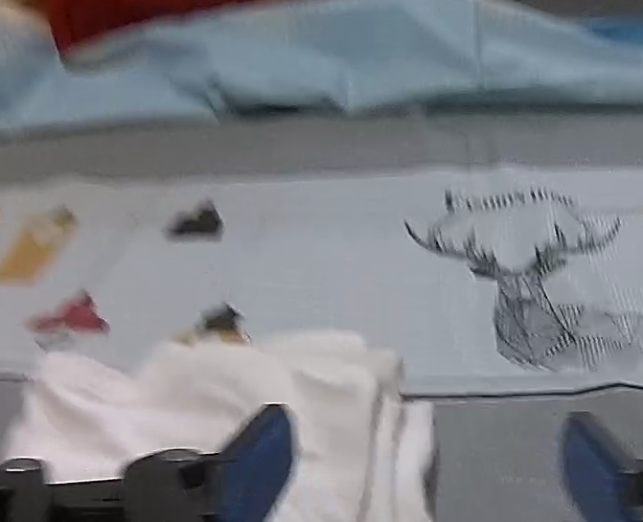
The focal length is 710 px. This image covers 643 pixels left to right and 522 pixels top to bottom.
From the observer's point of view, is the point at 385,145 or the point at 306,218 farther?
the point at 385,145

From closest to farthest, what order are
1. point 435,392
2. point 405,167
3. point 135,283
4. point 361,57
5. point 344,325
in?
1. point 435,392
2. point 344,325
3. point 135,283
4. point 405,167
5. point 361,57

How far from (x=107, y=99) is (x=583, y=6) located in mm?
810

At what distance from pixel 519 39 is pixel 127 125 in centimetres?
51.7

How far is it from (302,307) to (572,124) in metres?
0.412

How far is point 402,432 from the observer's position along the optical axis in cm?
39.9

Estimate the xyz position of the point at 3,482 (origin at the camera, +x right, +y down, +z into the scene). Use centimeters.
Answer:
(-4.3, 2.9, 8.5)

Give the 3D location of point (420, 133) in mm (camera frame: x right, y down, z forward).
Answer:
(108, -141, 784)

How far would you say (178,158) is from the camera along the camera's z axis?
81.0 cm

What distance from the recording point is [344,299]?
1.801 ft

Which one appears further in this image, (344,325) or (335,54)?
(335,54)

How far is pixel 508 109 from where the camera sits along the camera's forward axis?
2.678 feet

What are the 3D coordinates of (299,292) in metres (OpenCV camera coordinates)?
(-0.017, 0.025, 0.564)

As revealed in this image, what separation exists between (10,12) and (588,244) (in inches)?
36.06

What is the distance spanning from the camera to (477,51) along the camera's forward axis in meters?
0.817

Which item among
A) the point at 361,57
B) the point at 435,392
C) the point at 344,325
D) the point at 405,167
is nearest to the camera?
the point at 435,392

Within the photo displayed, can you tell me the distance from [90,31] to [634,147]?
0.767m

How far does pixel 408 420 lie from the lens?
1.347 feet

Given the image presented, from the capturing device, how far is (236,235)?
2.138 ft

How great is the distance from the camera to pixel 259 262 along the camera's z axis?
60.9 centimetres

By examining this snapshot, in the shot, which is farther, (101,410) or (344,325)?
(344,325)

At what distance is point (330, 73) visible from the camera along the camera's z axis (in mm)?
872

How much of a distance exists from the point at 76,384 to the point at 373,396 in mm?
194
